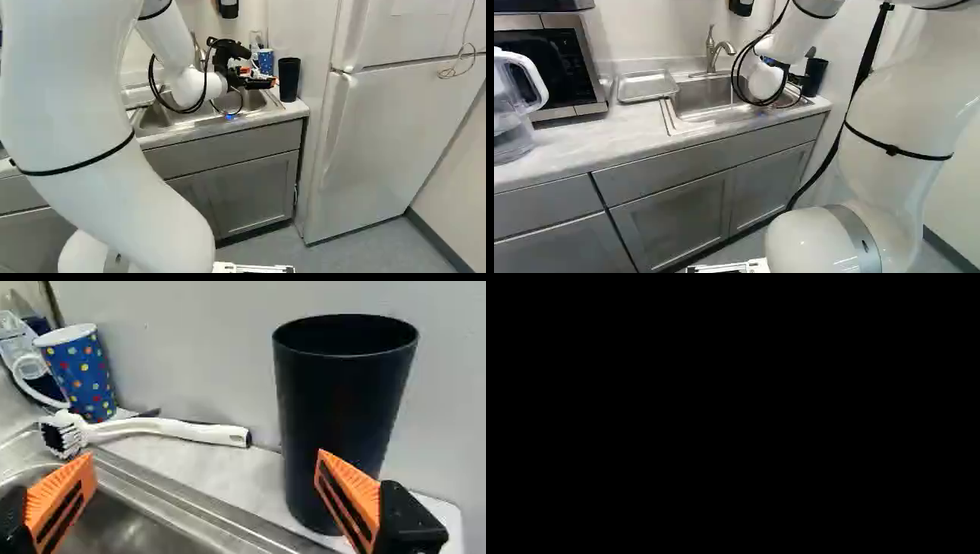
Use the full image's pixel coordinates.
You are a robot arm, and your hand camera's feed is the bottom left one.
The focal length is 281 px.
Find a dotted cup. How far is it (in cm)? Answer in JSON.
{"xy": [77, 373], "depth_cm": 39.6}
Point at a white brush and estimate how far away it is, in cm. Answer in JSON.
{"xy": [169, 430], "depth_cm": 38.0}
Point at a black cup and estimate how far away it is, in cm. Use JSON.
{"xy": [339, 398], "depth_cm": 16.7}
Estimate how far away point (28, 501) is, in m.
0.128
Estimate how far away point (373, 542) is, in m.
0.116
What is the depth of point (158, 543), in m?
0.302
